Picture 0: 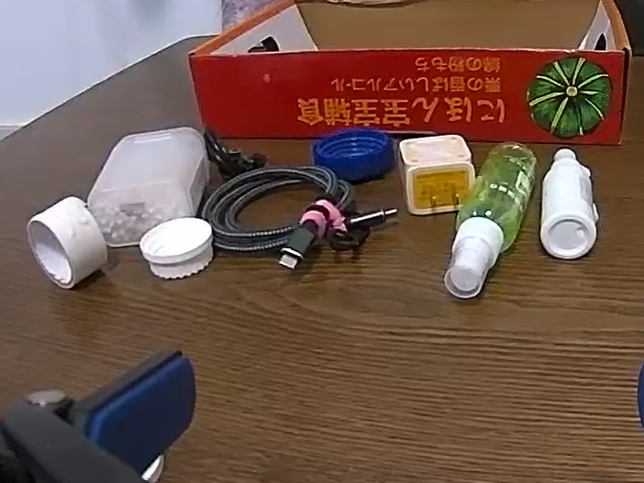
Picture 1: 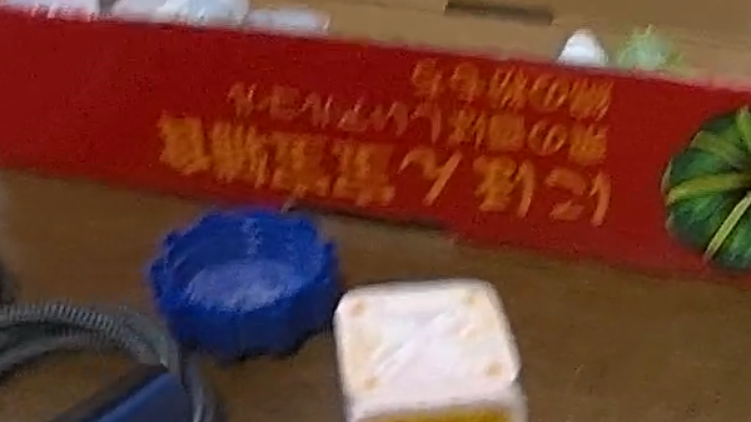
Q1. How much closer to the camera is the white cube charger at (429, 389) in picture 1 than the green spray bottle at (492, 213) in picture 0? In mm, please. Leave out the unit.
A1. 147

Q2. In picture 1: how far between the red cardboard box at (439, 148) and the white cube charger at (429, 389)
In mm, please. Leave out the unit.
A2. 105

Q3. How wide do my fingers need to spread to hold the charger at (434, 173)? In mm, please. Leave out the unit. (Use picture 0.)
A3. 42

